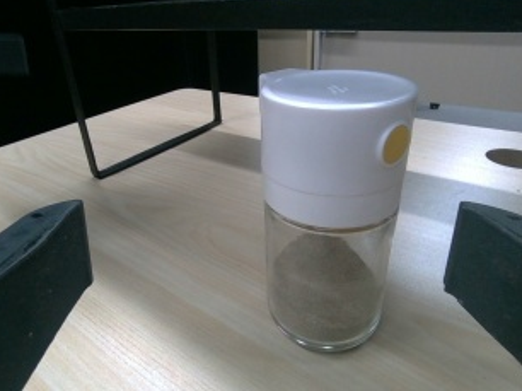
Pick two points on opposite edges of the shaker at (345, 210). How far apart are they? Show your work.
Real size ~ 5.3 cm
Opposite edges: (265, 210), (396, 210)
Size in pixels = 396 - 265 = 131 px
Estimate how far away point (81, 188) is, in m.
0.37
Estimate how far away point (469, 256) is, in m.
0.09
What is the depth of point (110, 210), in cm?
32.4
